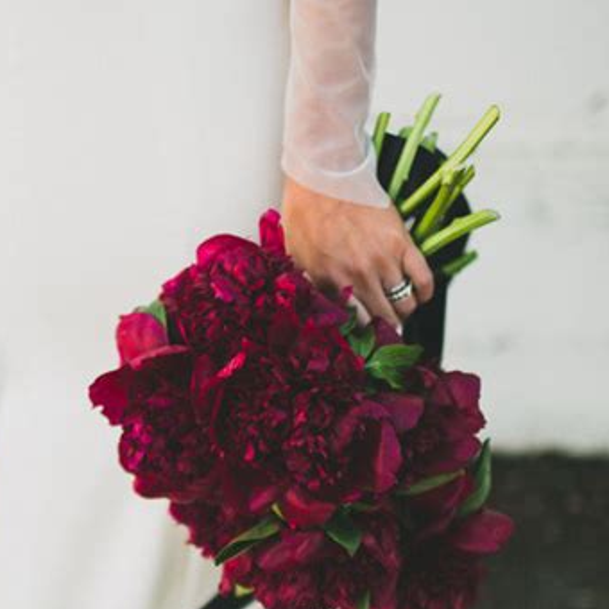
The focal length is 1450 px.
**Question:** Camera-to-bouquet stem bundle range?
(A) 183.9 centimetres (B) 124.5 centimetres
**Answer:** B

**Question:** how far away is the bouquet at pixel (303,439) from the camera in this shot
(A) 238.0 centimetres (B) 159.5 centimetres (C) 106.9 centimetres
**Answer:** C

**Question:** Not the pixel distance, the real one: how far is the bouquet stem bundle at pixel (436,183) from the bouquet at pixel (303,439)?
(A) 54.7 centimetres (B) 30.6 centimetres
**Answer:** B

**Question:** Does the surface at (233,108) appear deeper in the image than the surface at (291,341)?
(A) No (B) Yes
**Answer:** B

